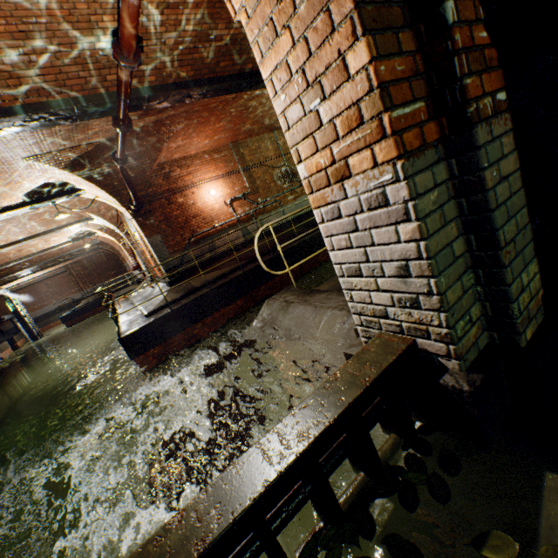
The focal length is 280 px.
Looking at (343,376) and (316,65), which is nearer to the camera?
(316,65)

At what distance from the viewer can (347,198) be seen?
148cm

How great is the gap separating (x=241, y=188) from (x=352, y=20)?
431 inches

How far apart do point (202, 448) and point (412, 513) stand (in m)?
1.95

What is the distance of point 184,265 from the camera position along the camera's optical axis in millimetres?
10359

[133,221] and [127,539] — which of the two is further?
[133,221]

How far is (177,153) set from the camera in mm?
9891

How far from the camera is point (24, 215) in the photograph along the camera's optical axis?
33.8 ft

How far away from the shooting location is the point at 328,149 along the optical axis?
143 centimetres

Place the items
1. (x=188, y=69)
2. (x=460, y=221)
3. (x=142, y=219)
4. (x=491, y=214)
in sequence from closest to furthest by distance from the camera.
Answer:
(x=491, y=214)
(x=460, y=221)
(x=188, y=69)
(x=142, y=219)

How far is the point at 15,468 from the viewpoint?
13.8 m

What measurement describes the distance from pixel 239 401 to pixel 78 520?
1819 mm

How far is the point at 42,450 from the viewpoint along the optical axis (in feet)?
49.0

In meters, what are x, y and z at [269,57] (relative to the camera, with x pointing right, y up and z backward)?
(-0.05, 1.15, -1.45)

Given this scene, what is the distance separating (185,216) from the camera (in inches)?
408

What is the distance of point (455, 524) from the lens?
1.24 m

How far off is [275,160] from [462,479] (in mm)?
12637

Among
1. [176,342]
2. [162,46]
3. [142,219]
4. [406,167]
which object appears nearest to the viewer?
[406,167]

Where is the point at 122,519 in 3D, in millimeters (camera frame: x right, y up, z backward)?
(-1254, -1925, -2236)

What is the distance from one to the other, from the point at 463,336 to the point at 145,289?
15653 millimetres

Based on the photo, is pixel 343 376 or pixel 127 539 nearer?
pixel 343 376

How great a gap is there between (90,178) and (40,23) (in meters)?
5.09

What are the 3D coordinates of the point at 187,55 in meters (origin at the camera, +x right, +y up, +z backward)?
(-1.67, 4.06, -5.06)
